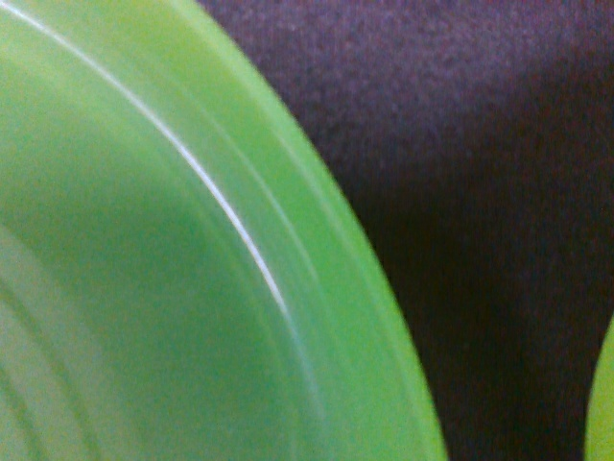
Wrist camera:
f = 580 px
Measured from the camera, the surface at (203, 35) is 6.2 cm away.
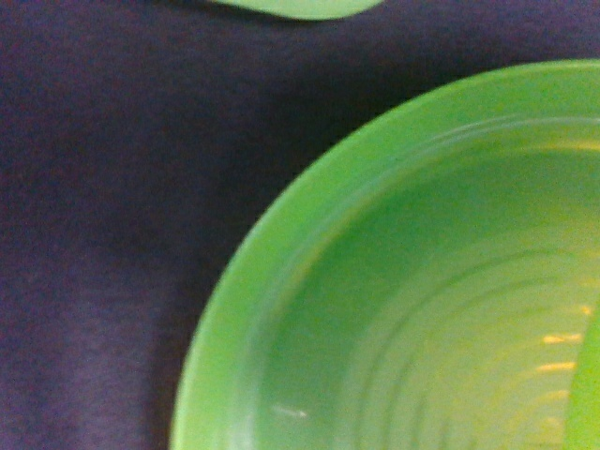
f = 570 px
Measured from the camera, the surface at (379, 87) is 14.3 cm away.
